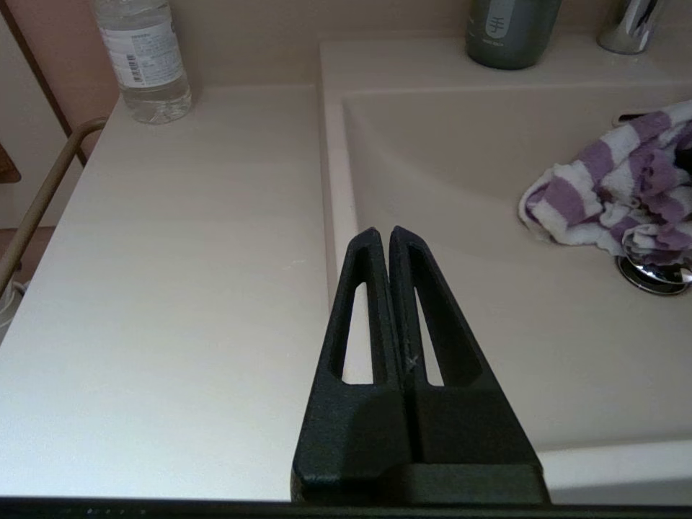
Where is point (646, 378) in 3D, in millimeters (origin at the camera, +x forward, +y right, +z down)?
(361, 235, 93)

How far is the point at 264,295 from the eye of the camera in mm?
327

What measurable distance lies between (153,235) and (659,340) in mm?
422

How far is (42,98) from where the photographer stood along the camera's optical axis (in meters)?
0.514

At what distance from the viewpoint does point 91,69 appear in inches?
20.15

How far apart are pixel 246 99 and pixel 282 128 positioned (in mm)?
72

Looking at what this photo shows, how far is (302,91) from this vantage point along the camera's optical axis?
0.519 meters

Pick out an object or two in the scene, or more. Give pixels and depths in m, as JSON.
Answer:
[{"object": "drain plug", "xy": [657, 275], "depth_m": 0.417}, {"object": "bench", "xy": [183, 252], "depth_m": 0.353}]

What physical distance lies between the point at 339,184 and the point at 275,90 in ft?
0.824

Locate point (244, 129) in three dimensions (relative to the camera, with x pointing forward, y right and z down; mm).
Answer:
(469, -103, -130)

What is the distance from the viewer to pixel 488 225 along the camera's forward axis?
1.516 feet

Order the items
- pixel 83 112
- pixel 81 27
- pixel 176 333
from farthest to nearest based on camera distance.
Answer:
pixel 83 112 → pixel 81 27 → pixel 176 333

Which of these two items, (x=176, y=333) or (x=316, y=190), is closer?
(x=176, y=333)

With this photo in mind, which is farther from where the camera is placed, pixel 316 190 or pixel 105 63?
pixel 105 63

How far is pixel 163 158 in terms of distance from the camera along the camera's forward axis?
435 mm

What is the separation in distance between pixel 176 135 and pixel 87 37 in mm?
151

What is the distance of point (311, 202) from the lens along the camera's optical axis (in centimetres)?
39.6

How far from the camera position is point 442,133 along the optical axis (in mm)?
440
